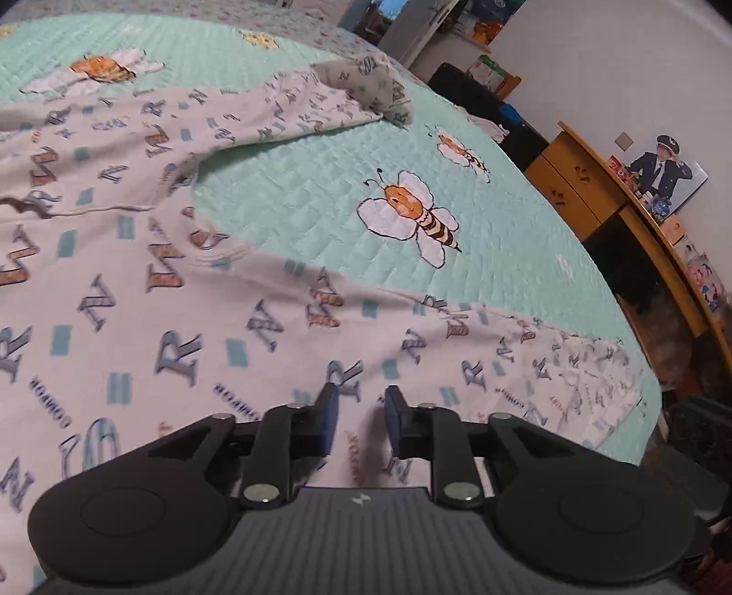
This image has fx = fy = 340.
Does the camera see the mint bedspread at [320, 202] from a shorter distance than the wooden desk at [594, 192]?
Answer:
Yes
